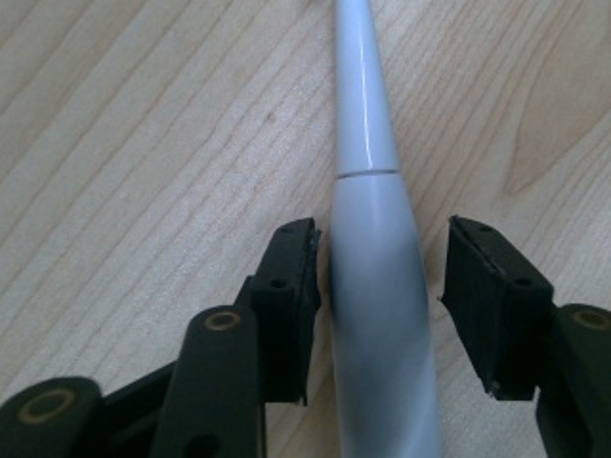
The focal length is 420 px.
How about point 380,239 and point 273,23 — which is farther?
point 273,23

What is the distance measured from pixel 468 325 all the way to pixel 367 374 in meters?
0.023

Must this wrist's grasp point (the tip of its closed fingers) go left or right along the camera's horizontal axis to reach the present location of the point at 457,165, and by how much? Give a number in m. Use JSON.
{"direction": "right", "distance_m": 0.023}

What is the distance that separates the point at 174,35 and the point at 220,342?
87 millimetres

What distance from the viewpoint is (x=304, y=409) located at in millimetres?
115

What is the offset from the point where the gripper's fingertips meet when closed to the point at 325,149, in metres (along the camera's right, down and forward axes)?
(-0.014, -0.029, 0.000)

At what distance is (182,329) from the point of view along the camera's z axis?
115 millimetres

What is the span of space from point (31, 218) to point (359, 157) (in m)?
0.089

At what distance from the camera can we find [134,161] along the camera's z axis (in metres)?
0.114

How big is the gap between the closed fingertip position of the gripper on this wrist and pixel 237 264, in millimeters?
37

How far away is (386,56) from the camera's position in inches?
4.40

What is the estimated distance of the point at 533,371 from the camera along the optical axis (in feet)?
0.228

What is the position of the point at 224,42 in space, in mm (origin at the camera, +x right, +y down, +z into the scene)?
(-21, -50, 113)

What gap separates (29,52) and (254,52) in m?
0.058

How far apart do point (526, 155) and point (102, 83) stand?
11.7 centimetres

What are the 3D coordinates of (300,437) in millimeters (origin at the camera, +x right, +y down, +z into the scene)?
(-1, 58, 115)

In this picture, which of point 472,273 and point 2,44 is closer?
point 472,273

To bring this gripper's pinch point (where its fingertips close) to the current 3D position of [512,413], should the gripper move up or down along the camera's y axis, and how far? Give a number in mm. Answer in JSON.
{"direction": "down", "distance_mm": 45}

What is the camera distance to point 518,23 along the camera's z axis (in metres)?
0.111

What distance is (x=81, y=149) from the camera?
0.114 meters

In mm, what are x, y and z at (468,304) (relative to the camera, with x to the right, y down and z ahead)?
(33, 15, 81)

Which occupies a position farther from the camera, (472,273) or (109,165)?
(109,165)

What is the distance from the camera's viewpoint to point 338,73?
0.092 m

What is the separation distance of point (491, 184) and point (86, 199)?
0.110 metres

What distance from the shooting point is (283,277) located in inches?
2.82
